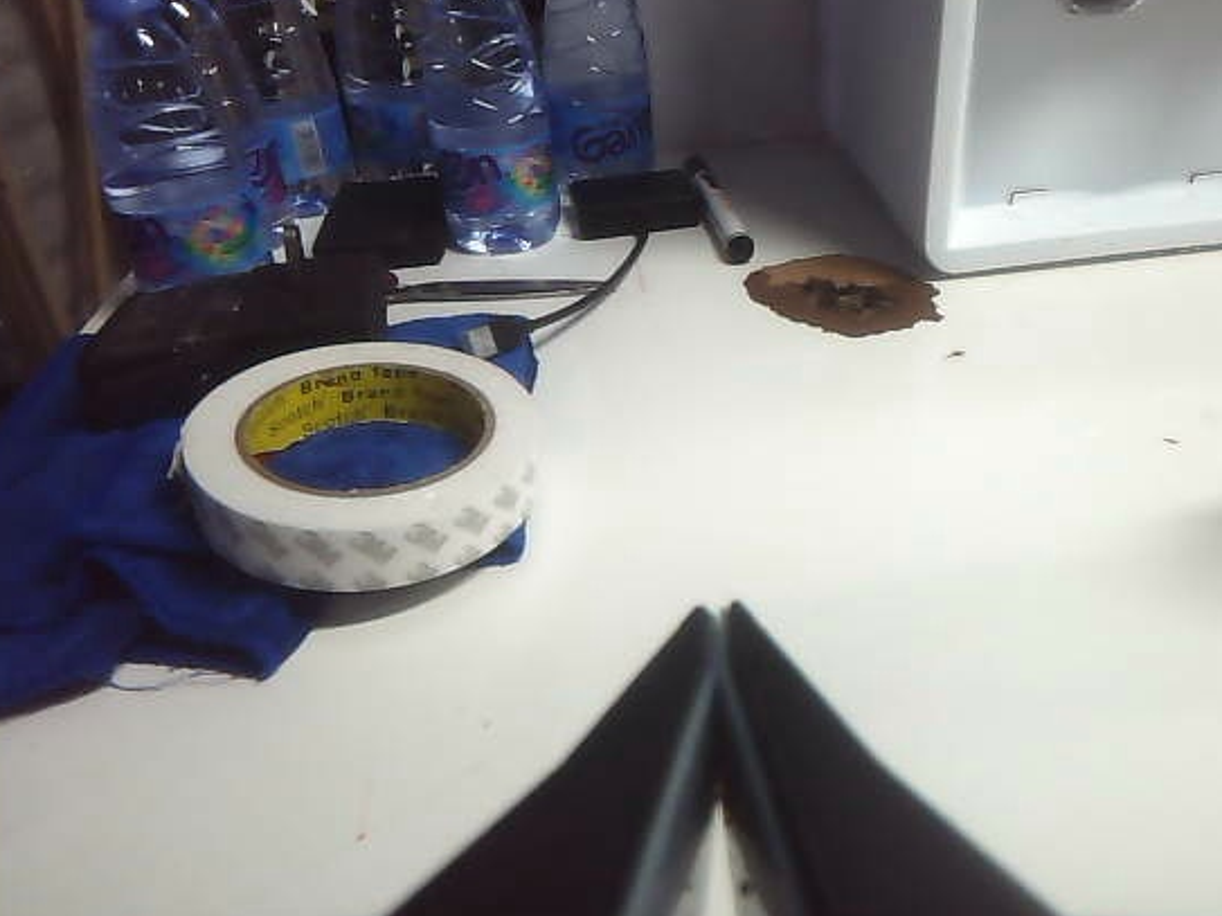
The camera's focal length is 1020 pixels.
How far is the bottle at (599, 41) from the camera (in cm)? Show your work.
Actual span ≈ 5.8 cm
Edge pixels: (546, 48), (642, 36)
Span in the image = √((642 − 546)² + (48 − 36)²) = 97 px
Distance = focal length × actual span ÷ span in the image = 1020 × 5.8 ÷ 97 = 61.0 cm
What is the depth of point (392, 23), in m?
0.624
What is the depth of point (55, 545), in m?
0.337
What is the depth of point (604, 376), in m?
0.468
